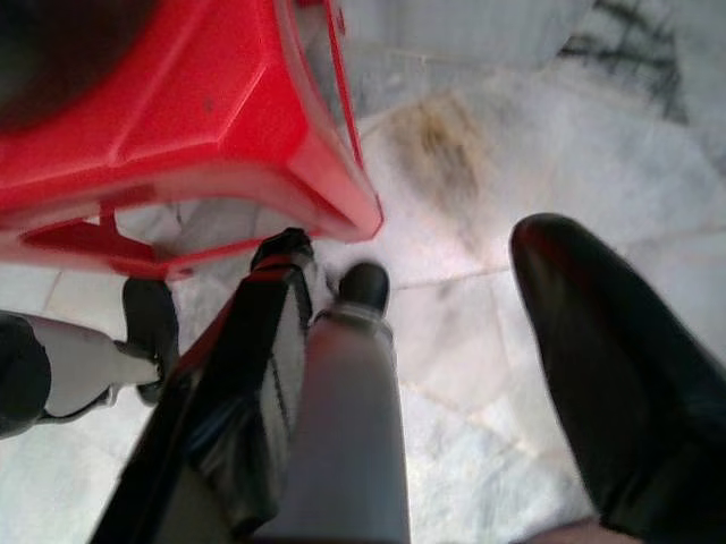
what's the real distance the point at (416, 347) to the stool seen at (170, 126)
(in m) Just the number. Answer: 0.514
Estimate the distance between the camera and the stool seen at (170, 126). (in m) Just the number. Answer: 0.184
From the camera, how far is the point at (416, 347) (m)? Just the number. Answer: 0.644
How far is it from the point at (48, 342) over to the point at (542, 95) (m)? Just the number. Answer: 0.625
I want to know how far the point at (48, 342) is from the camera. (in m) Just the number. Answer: 0.372
